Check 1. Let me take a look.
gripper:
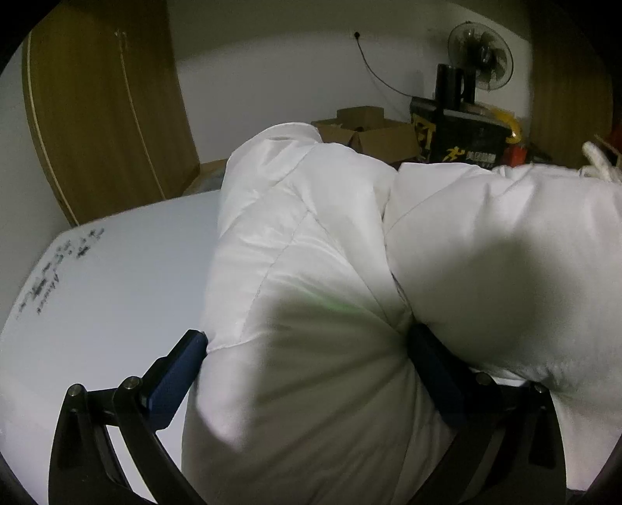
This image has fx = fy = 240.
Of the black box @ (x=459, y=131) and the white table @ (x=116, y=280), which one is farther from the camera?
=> black box
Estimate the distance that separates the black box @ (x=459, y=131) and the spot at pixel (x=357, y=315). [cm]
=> 136.1
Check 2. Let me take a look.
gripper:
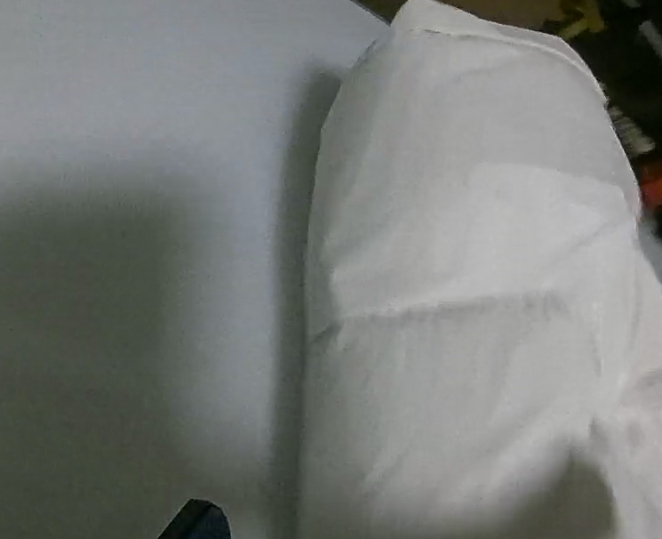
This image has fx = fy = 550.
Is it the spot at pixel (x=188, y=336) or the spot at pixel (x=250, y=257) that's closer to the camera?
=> spot at pixel (x=188, y=336)
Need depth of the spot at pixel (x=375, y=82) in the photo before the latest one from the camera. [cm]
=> 115.8
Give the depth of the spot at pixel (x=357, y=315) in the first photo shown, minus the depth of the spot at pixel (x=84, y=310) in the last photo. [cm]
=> -3.7
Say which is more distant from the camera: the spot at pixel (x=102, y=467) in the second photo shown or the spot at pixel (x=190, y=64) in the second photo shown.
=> spot at pixel (x=190, y=64) in the second photo shown
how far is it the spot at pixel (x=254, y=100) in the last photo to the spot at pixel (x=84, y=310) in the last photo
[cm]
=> 10.9
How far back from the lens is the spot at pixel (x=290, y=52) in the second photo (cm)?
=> 23.7
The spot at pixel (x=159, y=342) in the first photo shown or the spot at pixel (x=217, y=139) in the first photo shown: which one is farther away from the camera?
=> spot at pixel (x=217, y=139) in the first photo shown
